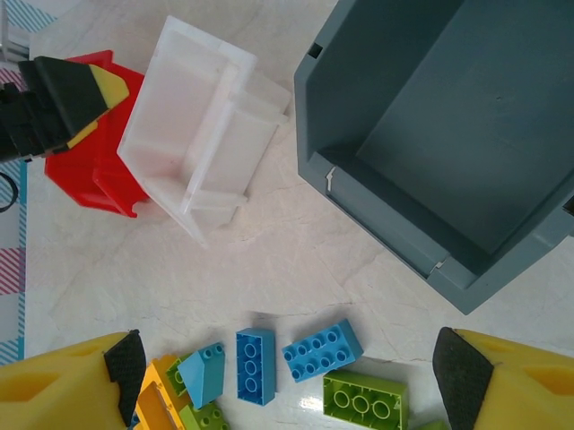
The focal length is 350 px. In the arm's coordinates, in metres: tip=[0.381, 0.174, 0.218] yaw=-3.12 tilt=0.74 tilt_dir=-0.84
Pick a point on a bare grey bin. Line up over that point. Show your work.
Bare grey bin: at (466, 117)
Spot straight below the gripper: (427, 279)
Error right in the image ≈ 0.035 m
Error up in the image ≈ 0.116 m
Image right, in the arm's axes = (cos(yaw), sin(yaw)) = (cos(-3.12), sin(-3.12)) = (-1.000, -0.022)
Image up, in the arm's axes = (-sin(yaw), cos(yaw)) = (0.022, -1.000)
Move = error right · image right + error up · image up = 0.035 · (-1.000, -0.022) + 0.116 · (0.022, -1.000) = (-0.032, -0.117) m
Target = tip + move = (0.381, 0.174) + (-0.032, -0.117) = (0.349, 0.057) m
Distance to move = √((-0.032)² + (-0.117)²) = 0.121 m
Lined up to begin with (within 0.02 m)? 0.121 ≥ 0.02, so no
